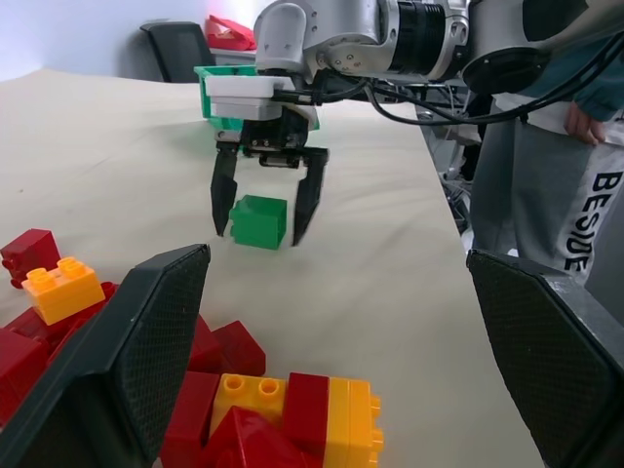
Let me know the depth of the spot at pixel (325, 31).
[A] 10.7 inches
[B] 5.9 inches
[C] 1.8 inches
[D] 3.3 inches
[A]
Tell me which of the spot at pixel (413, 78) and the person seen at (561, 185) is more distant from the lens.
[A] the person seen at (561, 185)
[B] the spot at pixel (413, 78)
[A]
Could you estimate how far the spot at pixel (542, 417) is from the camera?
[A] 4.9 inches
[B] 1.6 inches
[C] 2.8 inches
[C]
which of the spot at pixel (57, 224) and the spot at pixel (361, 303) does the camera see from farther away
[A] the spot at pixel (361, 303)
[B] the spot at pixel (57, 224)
[B]
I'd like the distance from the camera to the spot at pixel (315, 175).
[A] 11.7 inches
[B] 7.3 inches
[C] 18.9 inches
[A]
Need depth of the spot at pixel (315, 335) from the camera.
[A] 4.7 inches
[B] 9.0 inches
[B]
